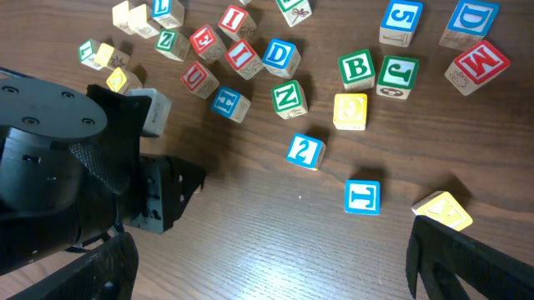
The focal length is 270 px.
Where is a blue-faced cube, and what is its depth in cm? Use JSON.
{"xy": [306, 148], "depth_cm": 27.0}
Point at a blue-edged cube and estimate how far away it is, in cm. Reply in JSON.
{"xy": [362, 190], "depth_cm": 24.6}
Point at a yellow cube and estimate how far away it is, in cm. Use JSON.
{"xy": [438, 207], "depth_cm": 22.4}
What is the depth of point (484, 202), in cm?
23.8
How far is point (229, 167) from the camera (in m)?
0.33
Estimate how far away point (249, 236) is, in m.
0.31
